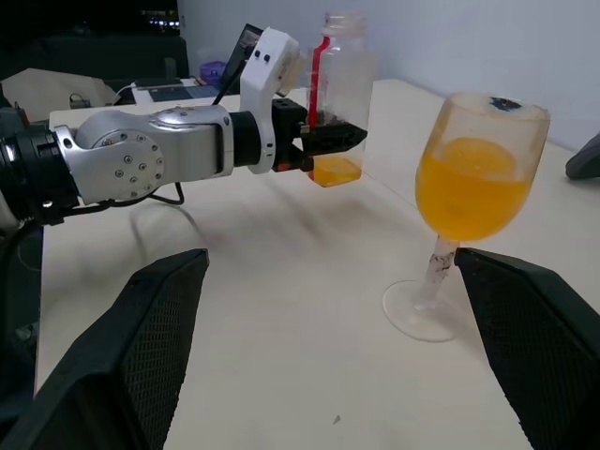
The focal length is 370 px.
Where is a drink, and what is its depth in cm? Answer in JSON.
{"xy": [472, 192], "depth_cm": 22.4}
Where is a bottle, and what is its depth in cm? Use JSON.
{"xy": [342, 72], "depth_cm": 33.1}
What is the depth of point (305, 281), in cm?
33.3
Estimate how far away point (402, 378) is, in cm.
26.0
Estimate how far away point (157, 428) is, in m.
0.07
